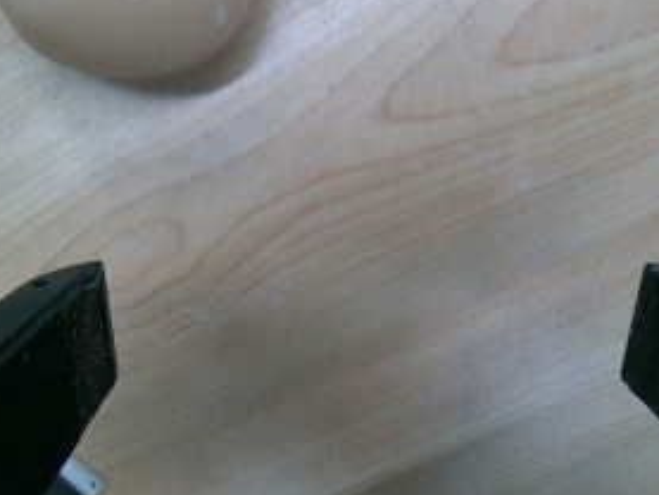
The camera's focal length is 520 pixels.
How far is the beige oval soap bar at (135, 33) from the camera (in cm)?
10.0
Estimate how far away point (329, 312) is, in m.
0.123
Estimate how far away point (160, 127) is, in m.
0.118
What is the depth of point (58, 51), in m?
0.099
